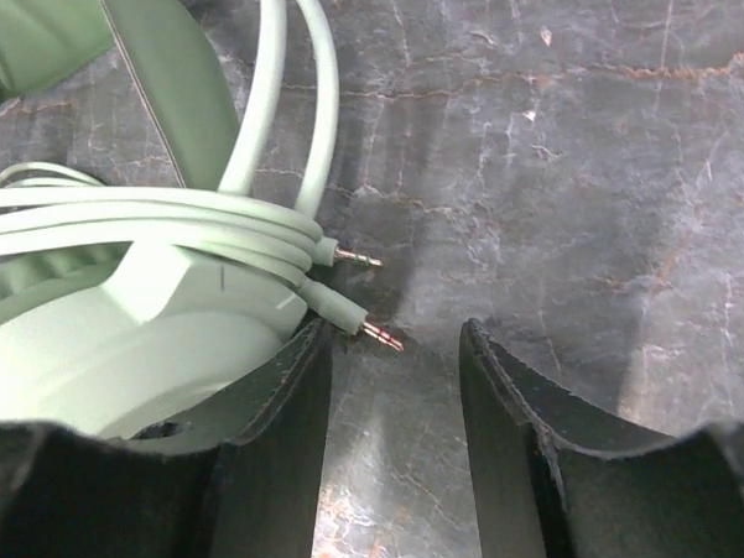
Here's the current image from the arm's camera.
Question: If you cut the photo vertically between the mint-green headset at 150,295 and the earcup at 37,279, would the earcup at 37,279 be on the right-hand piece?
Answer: no

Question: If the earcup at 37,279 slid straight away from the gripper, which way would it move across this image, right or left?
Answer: left

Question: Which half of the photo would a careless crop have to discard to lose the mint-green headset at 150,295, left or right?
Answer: left

